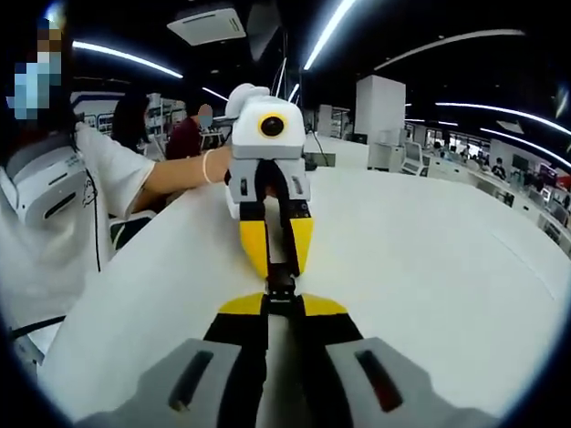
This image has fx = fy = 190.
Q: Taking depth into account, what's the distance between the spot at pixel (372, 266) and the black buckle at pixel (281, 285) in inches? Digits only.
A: 3.4
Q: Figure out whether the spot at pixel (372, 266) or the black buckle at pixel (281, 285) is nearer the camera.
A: black buckle at pixel (281, 285)
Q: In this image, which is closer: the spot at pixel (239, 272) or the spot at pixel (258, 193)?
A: spot at pixel (239, 272)
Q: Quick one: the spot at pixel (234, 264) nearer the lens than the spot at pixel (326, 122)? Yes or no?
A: Yes
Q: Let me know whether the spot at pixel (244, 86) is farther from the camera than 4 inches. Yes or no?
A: Yes
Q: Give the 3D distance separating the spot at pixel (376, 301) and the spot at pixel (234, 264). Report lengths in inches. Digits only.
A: 4.8
